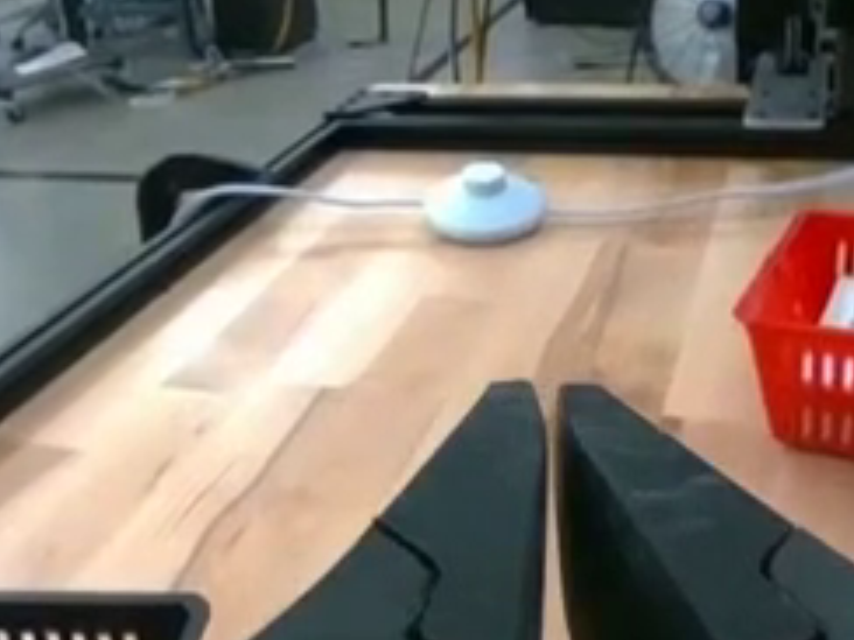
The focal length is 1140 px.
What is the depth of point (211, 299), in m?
0.614
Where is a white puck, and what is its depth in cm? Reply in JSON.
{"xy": [477, 204], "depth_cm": 66.0}
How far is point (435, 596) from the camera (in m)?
0.065
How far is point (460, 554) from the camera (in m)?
0.070
